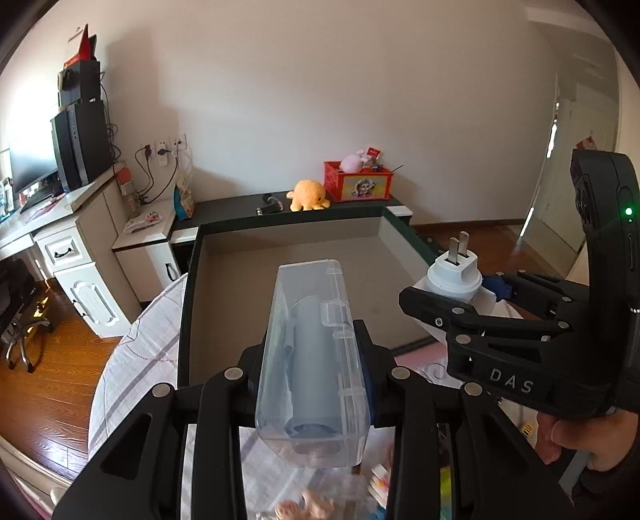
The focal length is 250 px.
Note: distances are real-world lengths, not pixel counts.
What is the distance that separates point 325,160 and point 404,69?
0.76 m

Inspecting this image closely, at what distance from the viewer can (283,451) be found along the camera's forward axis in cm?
6.6

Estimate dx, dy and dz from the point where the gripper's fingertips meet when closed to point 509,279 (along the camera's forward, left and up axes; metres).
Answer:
(0.006, -0.141, 0.023)

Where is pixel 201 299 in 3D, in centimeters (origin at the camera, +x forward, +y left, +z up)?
(24.7, 12.3, -3.9)

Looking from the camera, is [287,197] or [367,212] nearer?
[367,212]

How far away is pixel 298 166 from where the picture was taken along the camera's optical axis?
1.26 meters

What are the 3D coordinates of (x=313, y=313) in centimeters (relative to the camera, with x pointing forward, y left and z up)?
(9.7, 0.0, -2.0)

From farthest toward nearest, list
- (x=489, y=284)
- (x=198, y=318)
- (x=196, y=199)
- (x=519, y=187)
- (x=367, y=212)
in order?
(x=519, y=187)
(x=196, y=199)
(x=367, y=212)
(x=198, y=318)
(x=489, y=284)

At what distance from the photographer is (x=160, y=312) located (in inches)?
10.00

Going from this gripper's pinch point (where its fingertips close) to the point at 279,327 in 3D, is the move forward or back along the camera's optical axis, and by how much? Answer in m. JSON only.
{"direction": "back", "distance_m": 0.039}

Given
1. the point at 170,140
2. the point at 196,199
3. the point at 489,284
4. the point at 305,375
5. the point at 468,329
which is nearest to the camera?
the point at 305,375

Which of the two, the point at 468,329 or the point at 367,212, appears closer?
the point at 468,329

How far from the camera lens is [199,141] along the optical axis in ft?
3.33

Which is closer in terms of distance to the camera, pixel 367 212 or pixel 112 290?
pixel 367 212

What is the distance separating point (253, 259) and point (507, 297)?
30.0 cm

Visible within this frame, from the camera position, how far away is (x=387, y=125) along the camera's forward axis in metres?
1.23

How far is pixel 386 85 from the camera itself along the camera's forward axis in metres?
1.08

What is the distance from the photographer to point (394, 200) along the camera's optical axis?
130.1 cm

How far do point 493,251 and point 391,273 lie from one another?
207.4 cm

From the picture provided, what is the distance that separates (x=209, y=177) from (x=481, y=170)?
2.05 m

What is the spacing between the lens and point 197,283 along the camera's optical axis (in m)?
0.25

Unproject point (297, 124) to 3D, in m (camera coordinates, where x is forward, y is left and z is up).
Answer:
(1.112, 0.087, 0.707)

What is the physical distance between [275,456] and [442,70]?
6.110 ft

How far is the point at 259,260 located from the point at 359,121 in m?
1.19

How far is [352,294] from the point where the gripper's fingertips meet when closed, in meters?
0.17

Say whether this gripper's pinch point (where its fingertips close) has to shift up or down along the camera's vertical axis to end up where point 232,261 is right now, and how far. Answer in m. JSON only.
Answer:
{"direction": "up", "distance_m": 0.037}

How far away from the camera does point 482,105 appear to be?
124.4 centimetres
